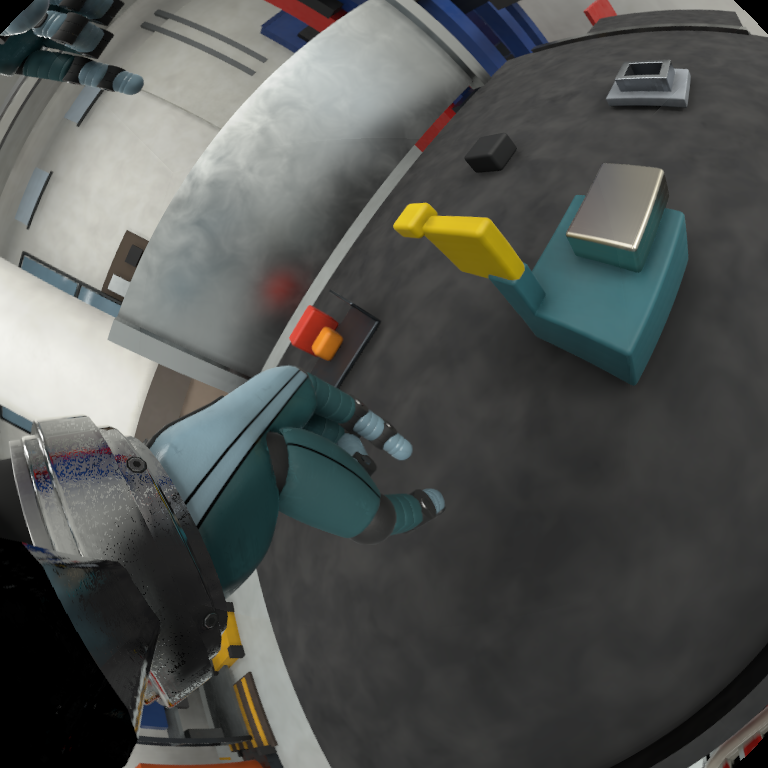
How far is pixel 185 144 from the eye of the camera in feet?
7.887

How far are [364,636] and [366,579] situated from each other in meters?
0.053

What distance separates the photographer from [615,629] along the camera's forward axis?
0.093 meters

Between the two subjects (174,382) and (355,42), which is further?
(174,382)

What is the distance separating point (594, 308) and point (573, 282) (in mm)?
22

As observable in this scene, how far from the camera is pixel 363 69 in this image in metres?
0.370

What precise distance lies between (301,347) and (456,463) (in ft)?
0.873

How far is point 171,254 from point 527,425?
0.549 meters

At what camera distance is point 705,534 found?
0.080 metres

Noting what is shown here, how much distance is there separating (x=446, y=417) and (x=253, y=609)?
2660 millimetres

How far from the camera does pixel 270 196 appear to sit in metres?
0.436

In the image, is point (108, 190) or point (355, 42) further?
point (108, 190)

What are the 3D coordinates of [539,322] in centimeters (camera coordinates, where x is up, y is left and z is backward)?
(3.6, -9.0, -16.3)

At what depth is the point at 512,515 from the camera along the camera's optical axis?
0.550 ft

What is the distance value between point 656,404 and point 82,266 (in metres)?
4.746

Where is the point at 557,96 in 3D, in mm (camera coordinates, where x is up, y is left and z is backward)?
(413, -249, -262)

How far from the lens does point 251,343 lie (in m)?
0.539

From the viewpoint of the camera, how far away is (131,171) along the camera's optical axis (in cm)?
222.5

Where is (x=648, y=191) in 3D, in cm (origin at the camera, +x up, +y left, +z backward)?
(10.0, -13.8, -9.9)

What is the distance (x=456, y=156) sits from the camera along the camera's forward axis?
0.389 m

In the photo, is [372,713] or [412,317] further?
[412,317]

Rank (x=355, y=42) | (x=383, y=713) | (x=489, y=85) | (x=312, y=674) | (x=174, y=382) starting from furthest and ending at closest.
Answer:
1. (x=174, y=382)
2. (x=489, y=85)
3. (x=355, y=42)
4. (x=312, y=674)
5. (x=383, y=713)

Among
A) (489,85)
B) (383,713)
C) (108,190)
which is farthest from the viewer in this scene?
(108,190)
